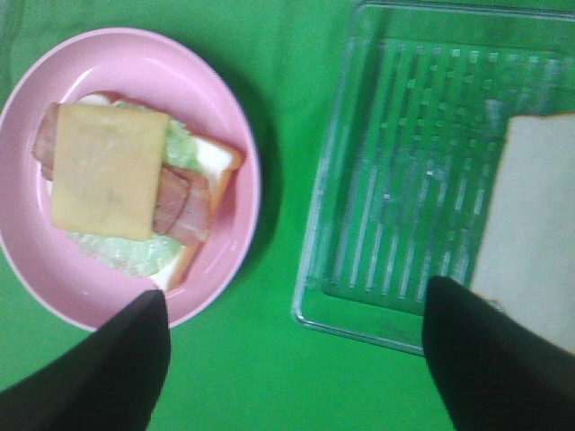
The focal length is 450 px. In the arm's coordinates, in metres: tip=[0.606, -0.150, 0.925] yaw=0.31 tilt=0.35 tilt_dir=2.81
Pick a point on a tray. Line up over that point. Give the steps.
Tray: pixel (437, 75)
Going straight down, the gripper lands at: (360, 205)
Gap right in the picture ≈ 0.044 m
Gap up in the picture ≈ 0.082 m
Picture right, in the arm's axes = (cos(yaw), sin(yaw)) = (cos(0.31), sin(0.31)) = (0.952, 0.305)
Picture up, in the arm's axes = (-sin(yaw), cos(yaw)) = (-0.305, 0.952)
Move = gap right * picture right + gap up * picture up = 0.044 * (0.952, 0.305) + 0.082 * (-0.305, 0.952) = (0.017, 0.091) m
Goal = tip + move = (0.606, -0.150) + (0.017, 0.091) = (0.623, -0.059) m
Distance to move = sqrt(0.017^2 + 0.091^2) = 0.093 m
Already lined up (within 0.02 m)? 0.093 >= 0.02, so no
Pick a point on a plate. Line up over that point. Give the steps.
Plate: pixel (140, 65)
Going straight down, the gripper lands at: (360, 205)
Gap right in the picture ≈ -0.157 m
Gap up in the picture ≈ 0.092 m
Picture right, in the arm's axes = (cos(yaw), sin(yaw)) = (cos(0.31), sin(0.31)) = (0.952, 0.305)
Picture up, in the arm's axes = (-sin(yaw), cos(yaw)) = (-0.305, 0.952)
Move = gap right * picture right + gap up * picture up = -0.157 * (0.952, 0.305) + 0.092 * (-0.305, 0.952) = (-0.178, 0.040) m
Goal = tip + move = (0.606, -0.150) + (-0.178, 0.040) = (0.428, -0.110) m
Distance to move = sqrt((-0.178)^2 + 0.040^2) = 0.182 m
Already lined up (within 0.02 m)? 0.182 >= 0.02, so no
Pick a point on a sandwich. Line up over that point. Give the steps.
Sandwich: pixel (138, 183)
Going straight down, the gripper lands at: (360, 205)
Gap right in the picture ≈ -0.143 m
Gap up in the picture ≈ 0.012 m
Picture right, in the arm's axes = (cos(yaw), sin(yaw)) = (cos(0.31), sin(0.31)) = (0.952, 0.305)
Picture up, in the arm's axes = (-sin(yaw), cos(yaw)) = (-0.305, 0.952)
Move = gap right * picture right + gap up * picture up = -0.143 * (0.952, 0.305) + 0.012 * (-0.305, 0.952) = (-0.140, -0.032) m
Goal = tip + move = (0.606, -0.150) + (-0.140, -0.032) = (0.466, -0.182) m
Distance to move = sqrt((-0.140)^2 + (-0.032)^2) = 0.144 m
Already lined up (within 0.02 m)? 0.144 >= 0.02, so no
